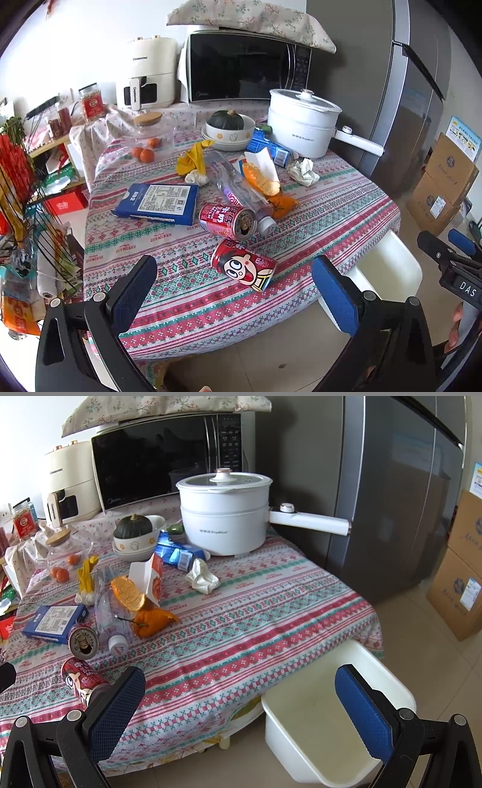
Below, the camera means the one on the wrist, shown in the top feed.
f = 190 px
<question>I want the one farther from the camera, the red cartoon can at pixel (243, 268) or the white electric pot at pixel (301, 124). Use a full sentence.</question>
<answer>In this photo, of the red cartoon can at pixel (243, 268) and the white electric pot at pixel (301, 124), the more distant one is the white electric pot.</answer>
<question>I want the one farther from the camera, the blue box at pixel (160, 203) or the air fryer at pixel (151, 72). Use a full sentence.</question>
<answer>In this photo, of the blue box at pixel (160, 203) and the air fryer at pixel (151, 72), the more distant one is the air fryer.</answer>
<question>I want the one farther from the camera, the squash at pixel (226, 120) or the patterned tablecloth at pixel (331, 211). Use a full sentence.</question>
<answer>In this photo, of the squash at pixel (226, 120) and the patterned tablecloth at pixel (331, 211), the more distant one is the squash.</answer>
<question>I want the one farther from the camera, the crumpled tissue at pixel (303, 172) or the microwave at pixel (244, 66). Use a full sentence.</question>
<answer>In this photo, of the crumpled tissue at pixel (303, 172) and the microwave at pixel (244, 66), the more distant one is the microwave.</answer>
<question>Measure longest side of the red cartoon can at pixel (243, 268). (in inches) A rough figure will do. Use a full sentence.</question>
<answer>The true length of the red cartoon can at pixel (243, 268), not its pixel size, is 3 in.</answer>
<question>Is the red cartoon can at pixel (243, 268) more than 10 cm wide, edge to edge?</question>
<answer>no</answer>
